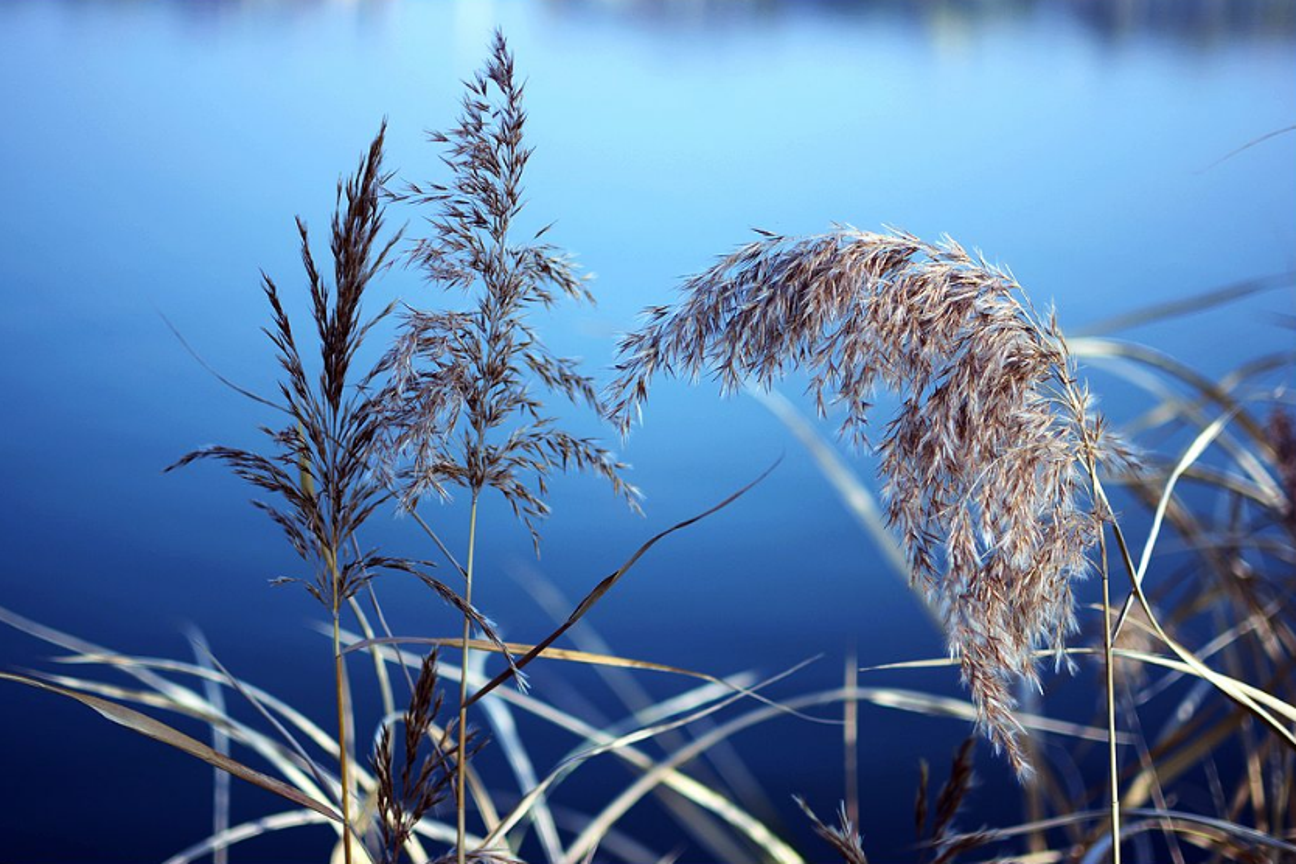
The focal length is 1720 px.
I'd like the distance from the camera to the dry grass blade @ (x=575, y=659).
a) 166.1 centimetres
b) 83.7 centimetres
b
what depth is the point at (x=760, y=308) at
a) 82.6 centimetres
b) 170.9 centimetres
a
Does the point at (x=1069, y=505) sit beyond the 40 centimetres mark from the camera?
a) Yes
b) No
a
How far is the point at (x=544, y=260) from me, looking through this camera?
a) 84.6 centimetres
b) 141.3 centimetres
a
Now find how far the dry grass blade @ (x=575, y=659) is from the point at (x=1069, y=505).
a) 24.7 centimetres
b) 14.1 centimetres
a
Estimate the camera's range to the point at (x=995, y=642).
a) 386.8 centimetres
b) 36.7 centimetres
c) 176.4 centimetres
d) 80.4 centimetres
d
